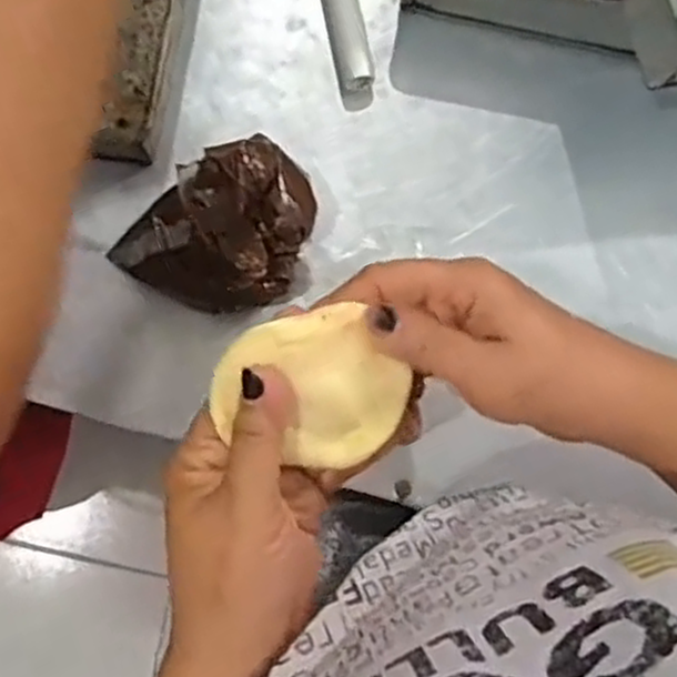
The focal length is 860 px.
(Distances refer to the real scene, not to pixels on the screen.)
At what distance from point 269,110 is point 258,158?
0.240 ft

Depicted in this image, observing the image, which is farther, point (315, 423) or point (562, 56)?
point (562, 56)

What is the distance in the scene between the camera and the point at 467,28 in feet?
1.721

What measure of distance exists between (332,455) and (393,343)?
54mm

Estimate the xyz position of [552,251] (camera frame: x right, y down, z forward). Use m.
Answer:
(0.125, -0.054, 0.521)

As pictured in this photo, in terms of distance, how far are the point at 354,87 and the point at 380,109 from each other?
0.021m

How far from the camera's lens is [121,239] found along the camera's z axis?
496 millimetres

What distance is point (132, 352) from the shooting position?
0.499 meters

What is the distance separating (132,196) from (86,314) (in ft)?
0.245

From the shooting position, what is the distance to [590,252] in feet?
1.695

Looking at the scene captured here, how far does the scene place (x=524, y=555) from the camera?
0.292m

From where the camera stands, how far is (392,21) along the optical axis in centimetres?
52.3

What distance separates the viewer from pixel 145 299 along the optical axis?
49.8 centimetres

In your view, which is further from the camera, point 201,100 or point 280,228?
point 201,100

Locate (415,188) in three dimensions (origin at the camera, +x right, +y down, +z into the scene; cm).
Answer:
(4.6, -9.3, 51.8)

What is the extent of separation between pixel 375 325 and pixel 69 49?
151mm

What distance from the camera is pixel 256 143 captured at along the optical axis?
459 millimetres

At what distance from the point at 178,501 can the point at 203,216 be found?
166 mm

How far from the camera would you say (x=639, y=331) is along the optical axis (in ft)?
1.705

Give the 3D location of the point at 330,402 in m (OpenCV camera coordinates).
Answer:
(-0.004, 0.024, 0.356)

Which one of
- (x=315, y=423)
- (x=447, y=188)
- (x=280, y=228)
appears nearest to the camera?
(x=315, y=423)

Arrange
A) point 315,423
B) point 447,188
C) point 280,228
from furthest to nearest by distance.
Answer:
point 447,188 → point 280,228 → point 315,423
